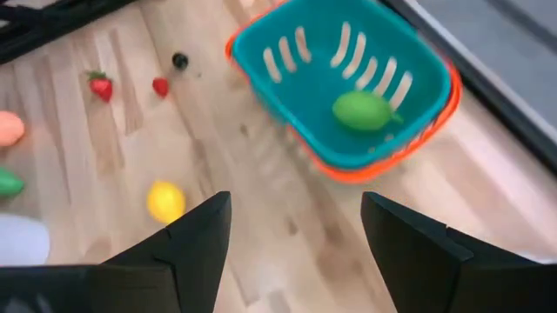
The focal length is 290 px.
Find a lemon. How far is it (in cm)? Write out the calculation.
Location: (165, 198)
Edge pixels: (147, 202), (184, 202)
Span in pixels = 184 − 147 = 37 px
Real span ≈ 4.2 cm
Depth = focal length × real span / span in pixels = 290 × 4.2 / 37 = 32.9 cm
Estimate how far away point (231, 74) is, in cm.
43.1
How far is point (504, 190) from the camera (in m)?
0.31
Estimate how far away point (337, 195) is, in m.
0.34
